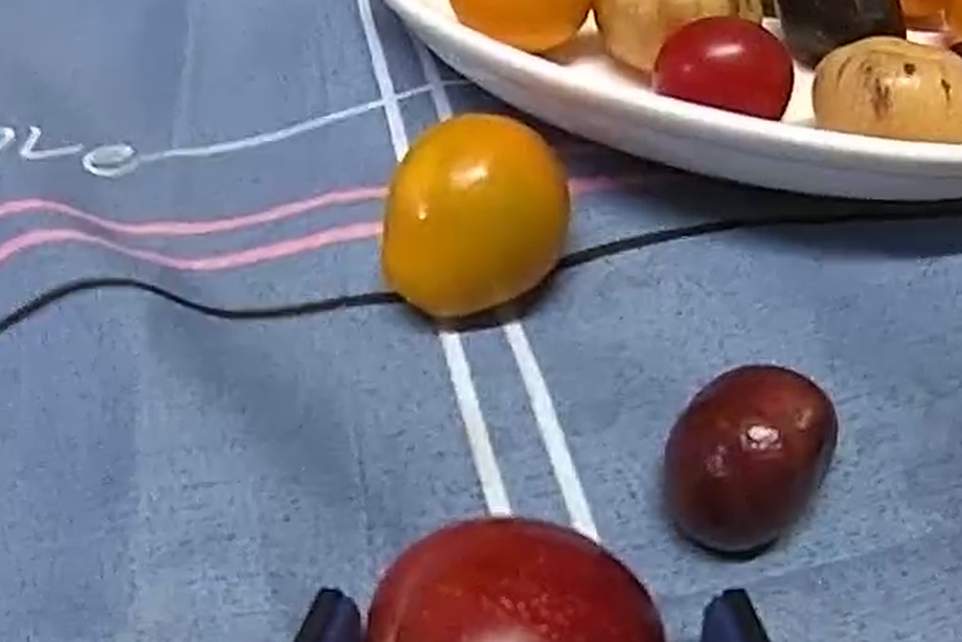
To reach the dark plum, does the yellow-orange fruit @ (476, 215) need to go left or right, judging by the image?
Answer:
right
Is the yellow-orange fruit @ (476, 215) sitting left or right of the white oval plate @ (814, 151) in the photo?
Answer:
left
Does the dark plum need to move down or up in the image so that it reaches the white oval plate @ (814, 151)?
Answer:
up
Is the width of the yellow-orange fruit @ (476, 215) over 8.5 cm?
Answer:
no
